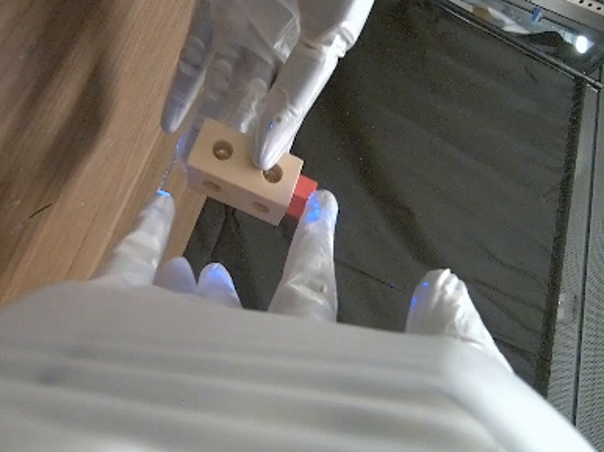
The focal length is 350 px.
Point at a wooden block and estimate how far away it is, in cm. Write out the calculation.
Pixel: (226, 177)
Edges: (191, 149), (291, 194)
Apparent size = sqrt((291 - 191)^2 + (194 - 149)^2) = 110 px
True size ≈ 6.0 cm
Distance = focal length * true size / apparent size = 350 * 6.0 / 110 = 19.1 cm
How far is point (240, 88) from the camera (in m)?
0.234
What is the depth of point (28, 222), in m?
0.244
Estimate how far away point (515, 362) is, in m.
0.742
